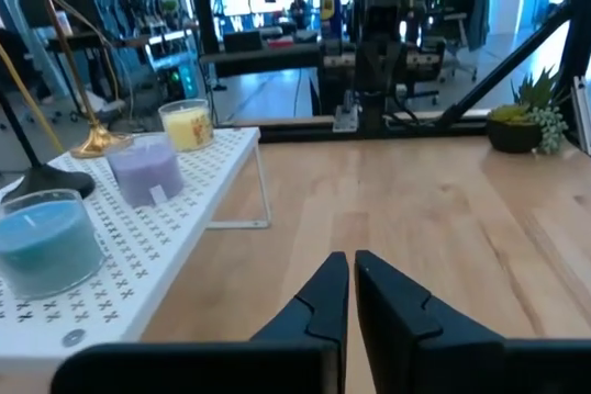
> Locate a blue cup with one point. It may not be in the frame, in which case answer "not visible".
(41,241)
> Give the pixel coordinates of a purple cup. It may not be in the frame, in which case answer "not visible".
(147,173)
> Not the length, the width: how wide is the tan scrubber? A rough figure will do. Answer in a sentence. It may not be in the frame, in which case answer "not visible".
not visible
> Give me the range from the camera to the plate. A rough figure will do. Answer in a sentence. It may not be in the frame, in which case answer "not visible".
not visible
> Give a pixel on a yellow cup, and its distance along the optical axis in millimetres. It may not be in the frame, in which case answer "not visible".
(188,124), 368 millimeters
